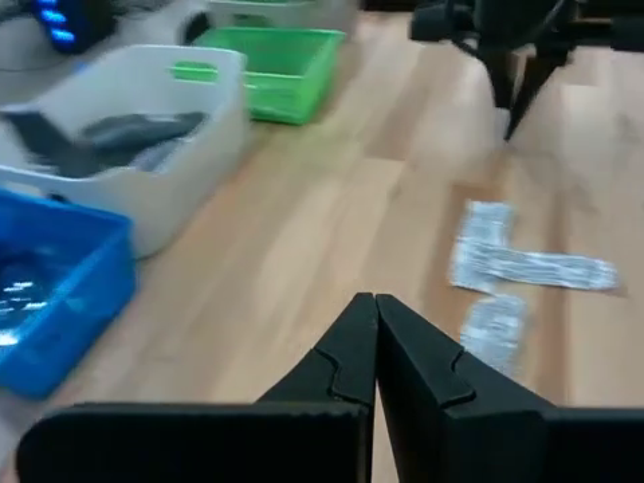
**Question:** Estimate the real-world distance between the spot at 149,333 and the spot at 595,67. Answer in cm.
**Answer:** 51.8

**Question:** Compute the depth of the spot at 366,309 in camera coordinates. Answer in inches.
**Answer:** 3.7

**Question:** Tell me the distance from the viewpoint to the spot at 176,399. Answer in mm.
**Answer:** 246

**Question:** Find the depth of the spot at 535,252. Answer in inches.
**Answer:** 11.5

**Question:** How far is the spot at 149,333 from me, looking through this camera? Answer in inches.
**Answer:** 11.1

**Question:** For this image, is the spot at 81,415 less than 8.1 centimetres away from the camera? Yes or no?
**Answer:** yes

